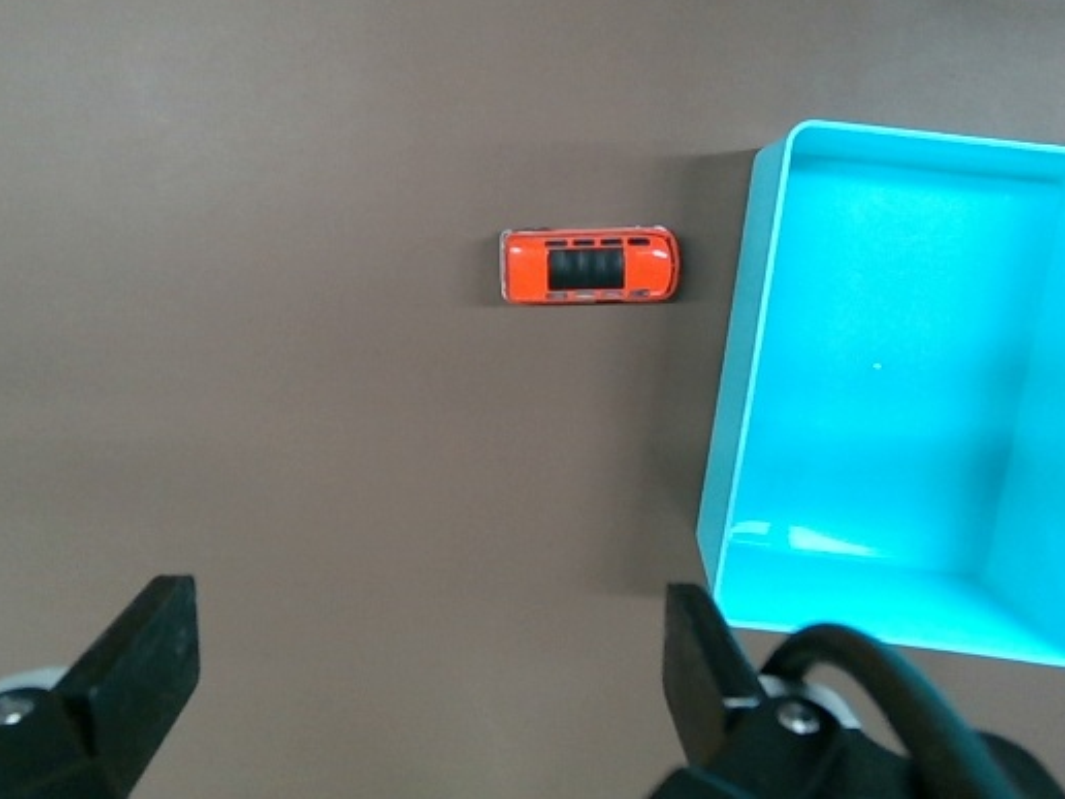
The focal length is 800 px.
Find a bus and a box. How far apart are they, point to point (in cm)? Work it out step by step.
Bus: pixel (589, 265), depth ~ 52.7 cm
Box: pixel (744, 366), depth ~ 51.2 cm
Difference across the image ~ 11.8 cm
Depth difference = 52.7 - 51.2 = 1.5 cm
Distance = sqrt(difference across the image**2 + depth difference**2) = sqrt(11.8**2 + 1.5**2) = 11.9 cm
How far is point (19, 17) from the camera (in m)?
0.574
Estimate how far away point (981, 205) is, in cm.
55.3
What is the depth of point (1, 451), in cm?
62.1
